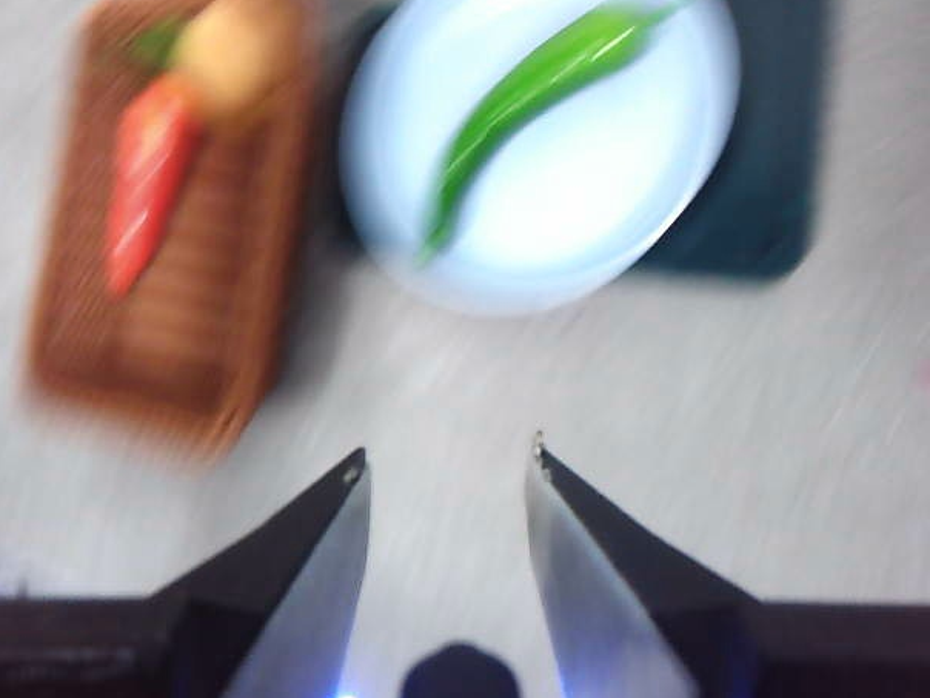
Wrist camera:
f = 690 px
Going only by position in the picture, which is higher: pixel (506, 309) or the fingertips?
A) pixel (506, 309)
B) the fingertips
A

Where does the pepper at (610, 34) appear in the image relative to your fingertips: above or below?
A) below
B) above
B

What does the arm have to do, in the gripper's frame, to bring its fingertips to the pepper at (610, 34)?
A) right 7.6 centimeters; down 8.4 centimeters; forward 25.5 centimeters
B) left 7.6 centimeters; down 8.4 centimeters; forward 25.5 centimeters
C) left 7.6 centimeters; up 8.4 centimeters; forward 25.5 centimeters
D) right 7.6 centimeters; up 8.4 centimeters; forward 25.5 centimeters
D

